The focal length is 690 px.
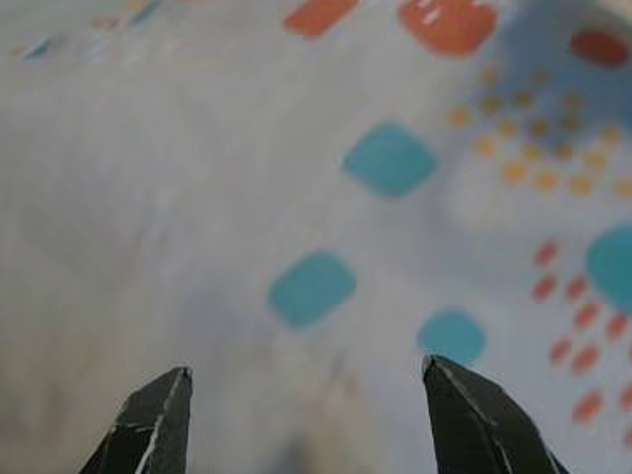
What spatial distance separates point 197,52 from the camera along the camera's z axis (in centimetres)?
23.1

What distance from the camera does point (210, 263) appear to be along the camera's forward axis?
6.98 inches

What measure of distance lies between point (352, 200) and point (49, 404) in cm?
9.9

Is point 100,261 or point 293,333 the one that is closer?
point 293,333

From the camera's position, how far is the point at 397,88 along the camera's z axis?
21.5cm

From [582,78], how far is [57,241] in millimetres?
170

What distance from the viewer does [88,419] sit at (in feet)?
0.563

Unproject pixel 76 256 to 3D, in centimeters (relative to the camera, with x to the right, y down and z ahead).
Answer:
(-6.7, 0.5, 18.8)

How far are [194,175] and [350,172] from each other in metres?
0.044

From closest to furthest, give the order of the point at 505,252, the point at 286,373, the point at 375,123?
the point at 286,373 → the point at 505,252 → the point at 375,123

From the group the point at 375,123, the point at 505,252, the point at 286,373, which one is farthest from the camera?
the point at 375,123

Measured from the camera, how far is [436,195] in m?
0.190

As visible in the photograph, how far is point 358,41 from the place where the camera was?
23.0 cm

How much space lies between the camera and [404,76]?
0.718ft

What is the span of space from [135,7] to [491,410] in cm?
24.8

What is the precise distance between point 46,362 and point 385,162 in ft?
0.360

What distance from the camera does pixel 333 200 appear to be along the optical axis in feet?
0.615

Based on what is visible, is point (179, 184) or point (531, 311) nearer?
point (531, 311)

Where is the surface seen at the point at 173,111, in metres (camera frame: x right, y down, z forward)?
(-0.044, -0.039, 0.211)

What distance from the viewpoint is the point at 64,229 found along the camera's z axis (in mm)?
192

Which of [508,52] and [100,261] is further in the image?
[508,52]

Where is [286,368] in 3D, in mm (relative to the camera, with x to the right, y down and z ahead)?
(-7, 31, 160)

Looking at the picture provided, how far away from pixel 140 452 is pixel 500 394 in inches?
1.94
